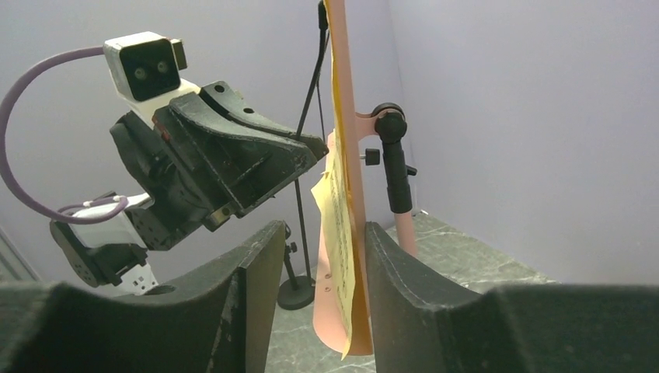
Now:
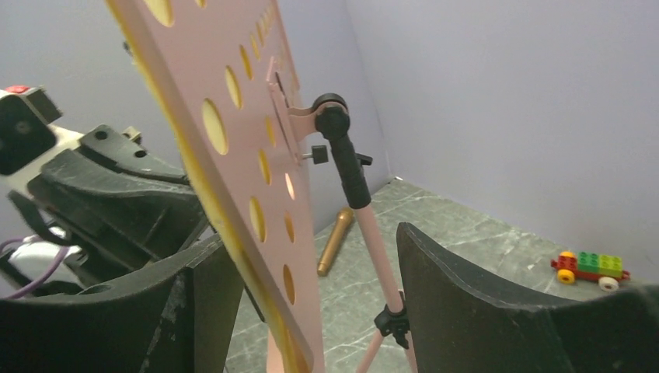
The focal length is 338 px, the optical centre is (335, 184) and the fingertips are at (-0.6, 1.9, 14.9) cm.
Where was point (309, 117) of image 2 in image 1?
[370, 120]
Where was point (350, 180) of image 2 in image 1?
[396, 185]
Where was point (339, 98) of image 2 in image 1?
[398, 107]
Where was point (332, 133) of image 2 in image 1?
[389, 136]
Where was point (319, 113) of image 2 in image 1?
[380, 117]
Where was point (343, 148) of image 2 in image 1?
[394, 154]
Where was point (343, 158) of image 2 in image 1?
[393, 162]
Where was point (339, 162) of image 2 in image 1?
[388, 166]
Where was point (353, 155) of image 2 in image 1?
[403, 162]
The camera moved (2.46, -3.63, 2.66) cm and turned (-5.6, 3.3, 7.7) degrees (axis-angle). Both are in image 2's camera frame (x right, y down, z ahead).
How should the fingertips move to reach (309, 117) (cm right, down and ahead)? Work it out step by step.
Same point in image 1: (370, 120)
Lens distortion: small
With the camera's turn undone = (370, 120) rotated by (5.6, -3.3, -7.7) degrees = (340, 82)
Shift in y = 82 - 117 = -35 px
Pixels from centre = 82 - 184 = -102 px
Depth = (focal length · move down - pixels from centre · move ahead) / shift = (338 · (-3.63) - (-102) · 2.66) / (-35) = (-1226.94 - (-271.32)) / (-35) = -955.62 / (-35) = 27.3 cm
Right of the camera = (x - centre x) · depth / focal length = (309 - 335) · 27.3 / 338 = -2.1 cm
Down from the camera = (y - centre y) · depth / focal length = (117 - 184) · 27.3 / 338 = -5.4 cm
From the fingertips = (right, down, depth) - fingertips = (-2.1, -5.4, 27.3) - (-0.6, 1.9, 14.9) = (-1.5, -7.3, 12.4) cm
Would closing now pinch that exact spot? no
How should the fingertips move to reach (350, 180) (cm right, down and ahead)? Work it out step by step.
Same point in image 1: (396, 185)
Lens distortion: small
With the camera's turn undone = (396, 185) rotated by (5.6, -3.3, -7.7) degrees = (374, 145)
Shift in y = 145 - 180 = -35 px
Pixels from centre = 145 - 184 = -39 px
Depth = (focal length · move down - pixels from centre · move ahead) / shift = (338 · (-3.63) - (-39) · 2.66) / (-35) = (-1226.94 - (-103.74)) / (-35) = -1123.2 / (-35) = 32.1 cm
Right of the camera = (x - centre x) · depth / focal length = (350 - 335) · 32.1 / 338 = 1.4 cm
Down from the camera = (y - centre y) · depth / focal length = (180 - 184) · 32.1 / 338 = -0.4 cm
From the fingertips = (right, down, depth) - fingertips = (1.4, -0.4, 32.1) - (-0.6, 1.9, 14.9) = (2.0, -2.3, 17.2) cm
Would closing now pinch that exact spot? no
